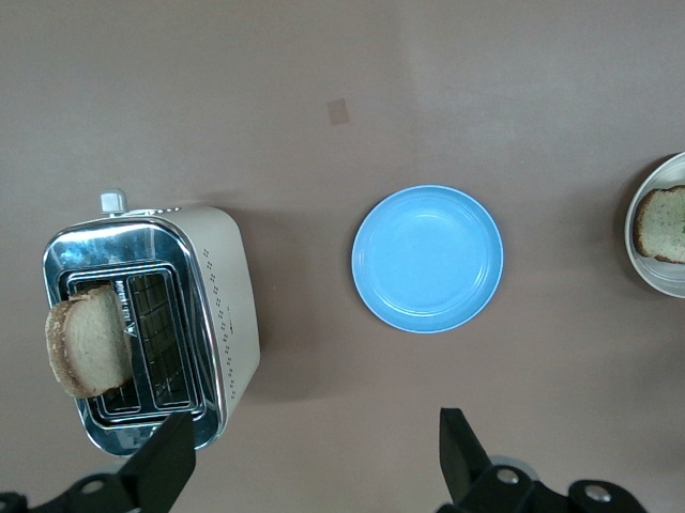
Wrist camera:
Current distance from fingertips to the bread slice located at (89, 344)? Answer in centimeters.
31.3 centimetres
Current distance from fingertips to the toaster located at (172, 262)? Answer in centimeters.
27.5 centimetres
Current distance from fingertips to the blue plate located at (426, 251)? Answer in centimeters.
41.8 centimetres
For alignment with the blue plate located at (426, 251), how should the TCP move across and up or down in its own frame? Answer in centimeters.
right by 11.8 centimetres, up by 4.0 centimetres
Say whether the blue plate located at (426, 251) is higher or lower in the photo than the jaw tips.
higher
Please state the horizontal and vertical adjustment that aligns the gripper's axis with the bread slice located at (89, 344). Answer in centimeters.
left by 22.7 centimetres, down by 3.4 centimetres
